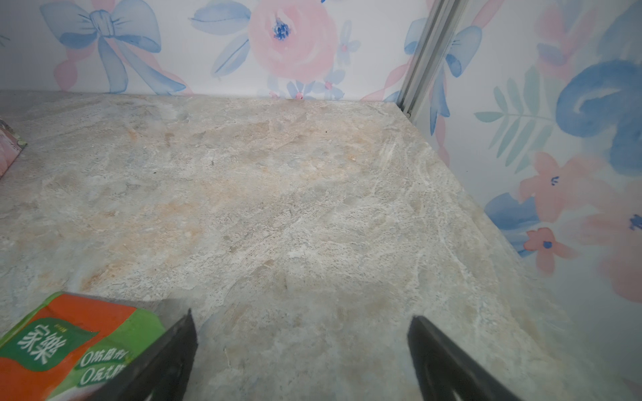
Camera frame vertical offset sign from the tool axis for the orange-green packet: Down
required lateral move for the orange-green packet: Left
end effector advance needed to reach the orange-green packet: 2.7 centimeters
